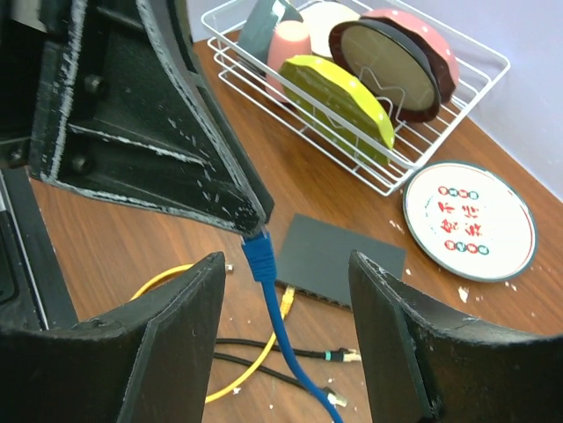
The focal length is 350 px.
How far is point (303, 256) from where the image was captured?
44.5 centimetres

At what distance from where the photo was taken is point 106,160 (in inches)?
5.18

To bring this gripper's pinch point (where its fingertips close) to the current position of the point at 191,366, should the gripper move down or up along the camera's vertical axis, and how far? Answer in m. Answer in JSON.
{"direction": "down", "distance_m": 0.025}

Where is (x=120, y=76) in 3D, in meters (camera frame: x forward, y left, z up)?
(0.120, 0.059, 0.049)

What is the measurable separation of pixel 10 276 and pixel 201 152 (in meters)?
0.428

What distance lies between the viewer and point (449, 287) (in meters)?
0.468

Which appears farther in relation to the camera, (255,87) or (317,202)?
(255,87)

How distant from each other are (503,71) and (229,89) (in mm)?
448

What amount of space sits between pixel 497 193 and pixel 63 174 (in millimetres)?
583

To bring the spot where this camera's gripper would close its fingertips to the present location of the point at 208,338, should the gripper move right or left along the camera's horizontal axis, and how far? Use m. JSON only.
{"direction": "left", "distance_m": 0.026}

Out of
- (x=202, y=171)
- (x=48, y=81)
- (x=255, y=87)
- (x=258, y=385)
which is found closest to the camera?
(x=48, y=81)

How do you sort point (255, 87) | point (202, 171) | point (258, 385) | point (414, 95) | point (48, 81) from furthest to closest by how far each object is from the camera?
point (255, 87), point (414, 95), point (258, 385), point (202, 171), point (48, 81)

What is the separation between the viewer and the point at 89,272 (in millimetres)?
435

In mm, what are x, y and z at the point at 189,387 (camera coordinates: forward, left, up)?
(97, 28, -48)

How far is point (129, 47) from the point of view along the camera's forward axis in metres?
0.117

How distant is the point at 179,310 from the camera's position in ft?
0.290

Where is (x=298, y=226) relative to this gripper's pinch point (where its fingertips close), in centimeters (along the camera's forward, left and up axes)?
(31.7, -1.5, 0.6)

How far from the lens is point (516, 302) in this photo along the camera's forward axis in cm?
46.6

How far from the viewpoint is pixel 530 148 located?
568mm

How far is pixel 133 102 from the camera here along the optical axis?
0.124 m

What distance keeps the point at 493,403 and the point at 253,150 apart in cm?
52.8

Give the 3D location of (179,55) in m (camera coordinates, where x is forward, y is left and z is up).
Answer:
(0.124, 0.039, 0.058)

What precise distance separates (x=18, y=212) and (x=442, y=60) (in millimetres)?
609

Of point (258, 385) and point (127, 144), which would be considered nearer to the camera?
point (127, 144)

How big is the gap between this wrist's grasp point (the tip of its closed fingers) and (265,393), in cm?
29.8

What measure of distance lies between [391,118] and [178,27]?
1.690ft

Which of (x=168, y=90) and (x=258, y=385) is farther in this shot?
(x=258, y=385)
